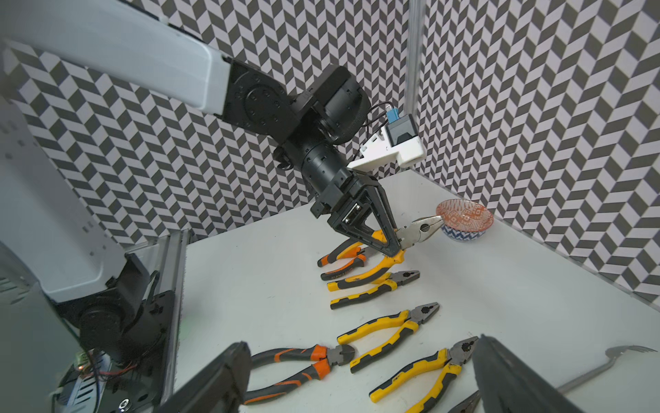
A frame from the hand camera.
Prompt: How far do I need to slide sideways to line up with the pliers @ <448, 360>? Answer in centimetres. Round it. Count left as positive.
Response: -14

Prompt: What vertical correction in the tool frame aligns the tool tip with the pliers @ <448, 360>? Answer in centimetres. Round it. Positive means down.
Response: 22

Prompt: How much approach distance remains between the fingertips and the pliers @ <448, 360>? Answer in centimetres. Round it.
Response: 14

